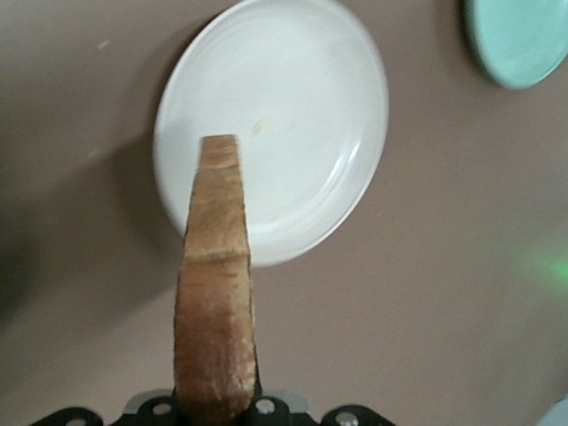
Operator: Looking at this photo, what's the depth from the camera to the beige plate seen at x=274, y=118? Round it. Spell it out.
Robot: Thirty-six centimetres.
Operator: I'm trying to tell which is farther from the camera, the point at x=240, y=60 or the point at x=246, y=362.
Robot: The point at x=240, y=60.
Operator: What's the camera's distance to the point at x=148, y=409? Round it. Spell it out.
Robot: Twelve centimetres.
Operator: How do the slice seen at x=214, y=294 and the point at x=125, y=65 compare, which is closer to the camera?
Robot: The slice seen at x=214, y=294.
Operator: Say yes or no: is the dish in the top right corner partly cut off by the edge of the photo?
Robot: Yes, it's partly cut off.
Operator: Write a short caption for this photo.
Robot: Gripper holding bread over a white plate
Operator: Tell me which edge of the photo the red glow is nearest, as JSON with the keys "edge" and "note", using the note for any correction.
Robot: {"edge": "right", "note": "The glow is green, not red."}
